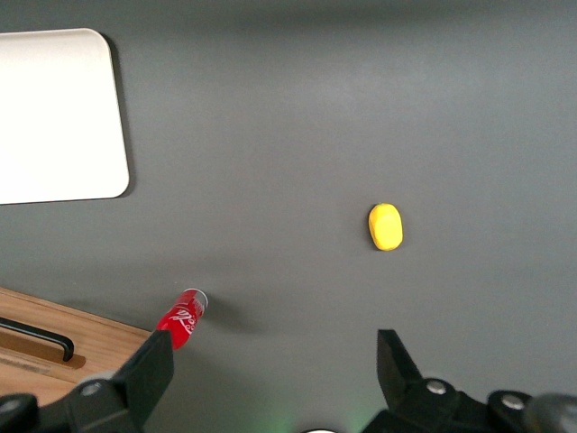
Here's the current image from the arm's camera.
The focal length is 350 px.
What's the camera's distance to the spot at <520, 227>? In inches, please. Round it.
Roughly 24 in

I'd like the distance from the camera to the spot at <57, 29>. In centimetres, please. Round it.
Roughly 54 cm

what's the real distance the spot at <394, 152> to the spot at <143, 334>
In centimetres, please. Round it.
Roughly 56 cm

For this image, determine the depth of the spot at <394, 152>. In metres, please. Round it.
Roughly 0.59 m

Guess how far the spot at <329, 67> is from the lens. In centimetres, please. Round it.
Roughly 56 cm

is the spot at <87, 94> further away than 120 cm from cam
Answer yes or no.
No

